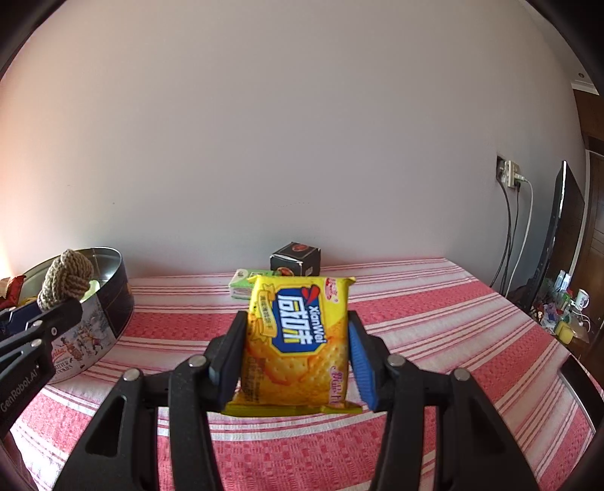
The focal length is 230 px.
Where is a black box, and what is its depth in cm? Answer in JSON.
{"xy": [296, 260], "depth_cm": 33.3}
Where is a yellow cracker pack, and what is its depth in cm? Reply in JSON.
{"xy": [294, 363], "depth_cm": 9.3}
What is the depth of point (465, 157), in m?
0.410
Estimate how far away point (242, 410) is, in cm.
8.0
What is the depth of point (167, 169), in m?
0.308
